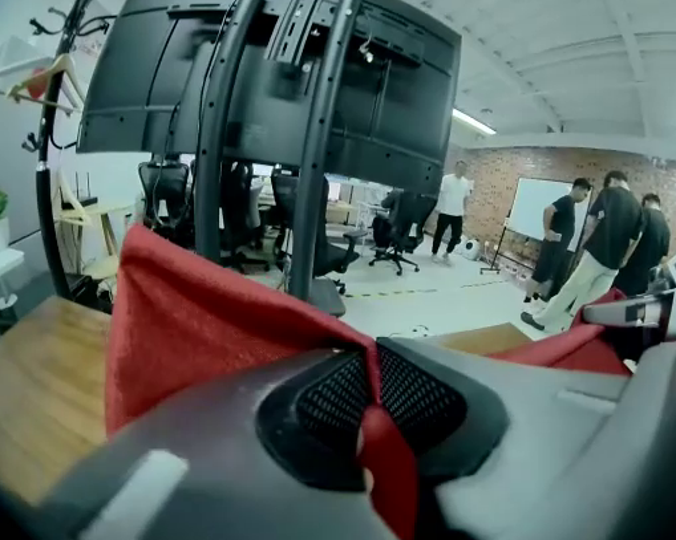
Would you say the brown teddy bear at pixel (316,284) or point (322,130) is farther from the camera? not in the image
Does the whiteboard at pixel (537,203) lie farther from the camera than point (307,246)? yes
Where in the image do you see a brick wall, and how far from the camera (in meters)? (501,179), 2.77 m
